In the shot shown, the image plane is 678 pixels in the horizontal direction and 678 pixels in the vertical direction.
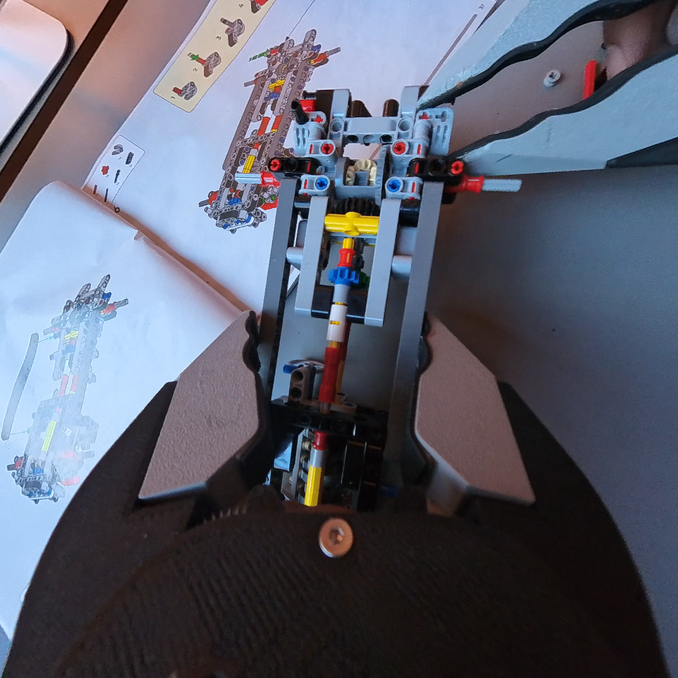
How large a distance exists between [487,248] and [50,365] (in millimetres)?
297

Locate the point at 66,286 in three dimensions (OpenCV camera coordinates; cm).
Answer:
(-18.8, -3.6, 19.6)

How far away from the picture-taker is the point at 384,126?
129 millimetres

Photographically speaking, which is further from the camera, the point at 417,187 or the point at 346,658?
the point at 417,187

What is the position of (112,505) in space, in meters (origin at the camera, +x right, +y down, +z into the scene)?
(-0.046, 0.034, 0.058)

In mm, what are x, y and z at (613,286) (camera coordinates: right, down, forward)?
(151, -29, 156)

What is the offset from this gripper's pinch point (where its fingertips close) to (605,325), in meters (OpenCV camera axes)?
(0.145, 0.008, 0.002)

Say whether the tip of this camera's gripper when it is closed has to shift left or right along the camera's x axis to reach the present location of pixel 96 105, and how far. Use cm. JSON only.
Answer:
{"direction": "left", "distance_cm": 20.0}

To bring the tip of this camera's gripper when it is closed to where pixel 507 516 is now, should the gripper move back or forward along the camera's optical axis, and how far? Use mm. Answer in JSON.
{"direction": "back", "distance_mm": 96}

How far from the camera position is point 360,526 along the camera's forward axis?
51mm

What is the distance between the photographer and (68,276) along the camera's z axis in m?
0.20

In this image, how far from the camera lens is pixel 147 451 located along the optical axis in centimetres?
6.8

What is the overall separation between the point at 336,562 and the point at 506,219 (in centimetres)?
19.2

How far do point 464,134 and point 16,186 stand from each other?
1.170ft

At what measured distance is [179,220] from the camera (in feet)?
0.67

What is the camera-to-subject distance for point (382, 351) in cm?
17.3

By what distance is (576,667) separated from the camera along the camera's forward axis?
0.04 metres

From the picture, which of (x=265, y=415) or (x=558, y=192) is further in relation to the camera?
(x=558, y=192)

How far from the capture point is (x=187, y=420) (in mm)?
76

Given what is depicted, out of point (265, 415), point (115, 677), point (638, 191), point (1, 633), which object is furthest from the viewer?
point (1, 633)

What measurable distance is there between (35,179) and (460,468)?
36.7 cm

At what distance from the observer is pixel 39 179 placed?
0.24 meters

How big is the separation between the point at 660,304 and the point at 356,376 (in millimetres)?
167

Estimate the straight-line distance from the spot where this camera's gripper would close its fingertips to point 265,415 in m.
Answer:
0.08

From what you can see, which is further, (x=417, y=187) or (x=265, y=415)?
(x=417, y=187)

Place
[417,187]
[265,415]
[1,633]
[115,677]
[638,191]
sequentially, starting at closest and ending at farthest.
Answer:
[115,677] < [265,415] < [417,187] < [638,191] < [1,633]

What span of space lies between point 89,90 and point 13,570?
369 mm
